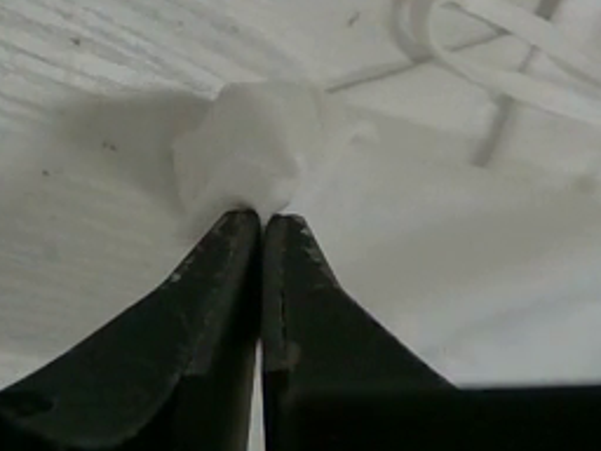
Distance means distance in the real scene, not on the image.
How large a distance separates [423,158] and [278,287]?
0.514 ft

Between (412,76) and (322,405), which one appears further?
(412,76)

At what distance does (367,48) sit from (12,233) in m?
0.107

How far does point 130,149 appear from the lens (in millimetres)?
208

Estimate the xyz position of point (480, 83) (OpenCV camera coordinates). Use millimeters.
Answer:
(53, -42, 270)

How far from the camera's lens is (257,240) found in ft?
0.487

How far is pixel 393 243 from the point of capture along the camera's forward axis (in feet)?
0.825

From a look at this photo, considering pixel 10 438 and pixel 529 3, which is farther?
pixel 529 3

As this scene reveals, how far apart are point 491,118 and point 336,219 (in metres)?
0.067

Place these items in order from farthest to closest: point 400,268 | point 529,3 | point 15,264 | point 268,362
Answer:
1. point 529,3
2. point 400,268
3. point 15,264
4. point 268,362

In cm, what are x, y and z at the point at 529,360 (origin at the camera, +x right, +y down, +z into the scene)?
(6.9, 4.0, 28.2)

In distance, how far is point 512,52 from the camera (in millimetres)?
279

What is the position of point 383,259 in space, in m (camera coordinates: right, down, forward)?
(0.022, 0.009, 0.250)

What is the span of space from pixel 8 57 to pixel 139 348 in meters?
0.118

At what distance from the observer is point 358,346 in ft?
0.300

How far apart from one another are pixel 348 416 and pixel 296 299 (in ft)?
0.231

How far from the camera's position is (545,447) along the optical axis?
0.034 m

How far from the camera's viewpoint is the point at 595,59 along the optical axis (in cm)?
29.4

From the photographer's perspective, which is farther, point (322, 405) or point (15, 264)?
point (15, 264)

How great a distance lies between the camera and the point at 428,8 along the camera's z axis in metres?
0.254

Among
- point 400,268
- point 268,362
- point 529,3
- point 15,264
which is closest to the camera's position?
point 268,362

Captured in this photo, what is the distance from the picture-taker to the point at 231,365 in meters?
0.108
